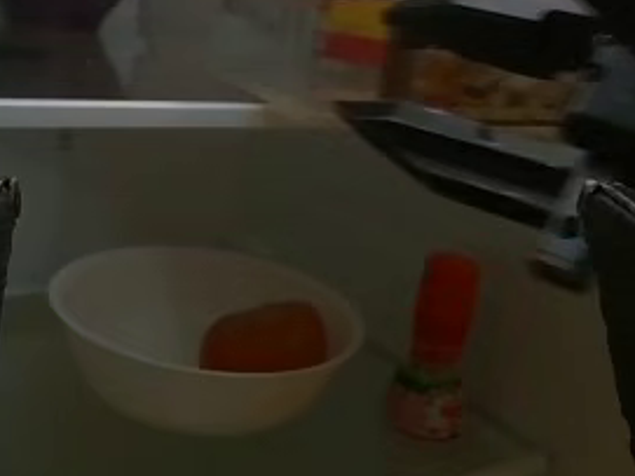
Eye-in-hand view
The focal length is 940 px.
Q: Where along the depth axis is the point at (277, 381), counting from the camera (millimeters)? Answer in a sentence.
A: The image puts the point at (277, 381) at a depth of 431 mm.
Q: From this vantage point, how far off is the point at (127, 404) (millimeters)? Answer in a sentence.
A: The z-distance from the camera to the point at (127, 404) is 447 mm.
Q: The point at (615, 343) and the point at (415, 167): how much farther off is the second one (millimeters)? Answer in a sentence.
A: Relative to the camera, the point at (415, 167) is deeper than the point at (615, 343) by 144 mm.
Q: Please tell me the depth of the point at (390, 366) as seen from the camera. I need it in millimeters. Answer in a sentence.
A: The distance from the camera to the point at (390, 366) is 548 mm.
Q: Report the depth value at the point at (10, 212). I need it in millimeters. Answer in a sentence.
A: The image puts the point at (10, 212) at a depth of 102 mm.
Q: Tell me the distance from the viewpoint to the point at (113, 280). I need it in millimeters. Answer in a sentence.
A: The z-distance from the camera to the point at (113, 280) is 524 mm.
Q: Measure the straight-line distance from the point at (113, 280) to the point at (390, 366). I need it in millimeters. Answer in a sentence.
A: The estimated distance from the point at (390, 366) to the point at (113, 280) is 163 mm.
